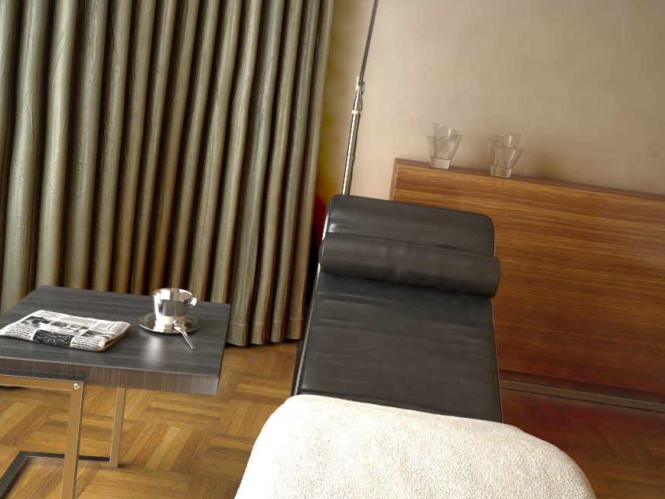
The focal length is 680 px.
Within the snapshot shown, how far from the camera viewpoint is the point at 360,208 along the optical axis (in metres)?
2.30

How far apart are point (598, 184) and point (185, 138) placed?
6.35ft

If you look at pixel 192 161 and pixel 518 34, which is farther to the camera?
pixel 518 34

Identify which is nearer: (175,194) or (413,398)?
(413,398)

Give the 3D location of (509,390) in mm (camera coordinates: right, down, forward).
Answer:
(760, 602, 2969)

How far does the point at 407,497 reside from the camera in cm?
115

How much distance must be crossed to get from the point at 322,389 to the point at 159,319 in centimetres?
50

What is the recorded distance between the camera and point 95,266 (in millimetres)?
2471

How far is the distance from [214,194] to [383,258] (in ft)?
3.17

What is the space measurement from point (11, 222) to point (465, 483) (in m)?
1.73

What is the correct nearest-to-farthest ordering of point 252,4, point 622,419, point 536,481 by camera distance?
point 536,481
point 252,4
point 622,419

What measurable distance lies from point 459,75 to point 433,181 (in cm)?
66

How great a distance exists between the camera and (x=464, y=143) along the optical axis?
10.5ft

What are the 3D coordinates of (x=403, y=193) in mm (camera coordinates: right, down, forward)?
(299, -237, 2828)

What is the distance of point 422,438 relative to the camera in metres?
1.31

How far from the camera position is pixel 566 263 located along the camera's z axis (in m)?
2.85

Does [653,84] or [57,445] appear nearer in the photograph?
[57,445]

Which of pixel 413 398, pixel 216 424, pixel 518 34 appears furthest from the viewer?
pixel 518 34

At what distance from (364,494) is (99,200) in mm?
1654

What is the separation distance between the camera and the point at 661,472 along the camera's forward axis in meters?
2.43

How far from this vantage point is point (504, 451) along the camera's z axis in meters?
1.30

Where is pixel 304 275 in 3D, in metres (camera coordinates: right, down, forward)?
(-0.13, 0.12, 3.12)

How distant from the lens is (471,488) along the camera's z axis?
1187 mm
